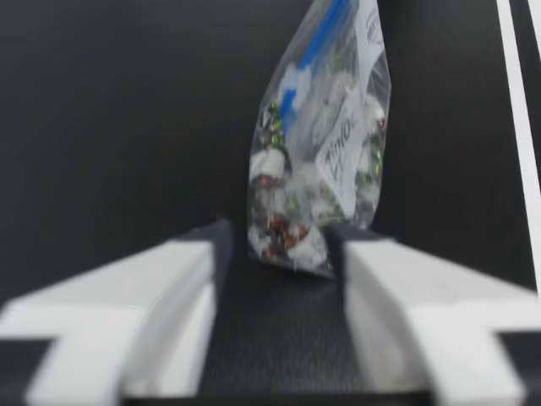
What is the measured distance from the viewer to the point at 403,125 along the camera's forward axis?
36.8 centimetres

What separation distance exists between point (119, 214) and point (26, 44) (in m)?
0.175

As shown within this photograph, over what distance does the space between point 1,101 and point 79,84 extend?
0.052 meters

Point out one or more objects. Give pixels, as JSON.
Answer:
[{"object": "bag", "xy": [316, 144]}]

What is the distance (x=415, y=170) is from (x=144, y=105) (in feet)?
0.612

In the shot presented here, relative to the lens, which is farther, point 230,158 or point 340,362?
point 230,158

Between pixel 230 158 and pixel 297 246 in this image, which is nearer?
pixel 297 246

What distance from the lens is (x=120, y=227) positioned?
311 mm

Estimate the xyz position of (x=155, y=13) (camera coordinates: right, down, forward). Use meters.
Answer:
(-0.104, -0.147, 0.425)

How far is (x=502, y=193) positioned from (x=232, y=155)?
172 mm

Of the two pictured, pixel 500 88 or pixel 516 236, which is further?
pixel 500 88

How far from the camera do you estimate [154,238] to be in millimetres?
307

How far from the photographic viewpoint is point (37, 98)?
36.7 cm

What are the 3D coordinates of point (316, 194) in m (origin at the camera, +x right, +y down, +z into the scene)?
(0.015, -0.003, 0.275)

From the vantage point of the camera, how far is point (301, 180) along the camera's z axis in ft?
0.913

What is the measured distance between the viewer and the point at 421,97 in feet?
1.262

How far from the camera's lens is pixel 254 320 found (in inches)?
11.04

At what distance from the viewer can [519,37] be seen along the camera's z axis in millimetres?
430
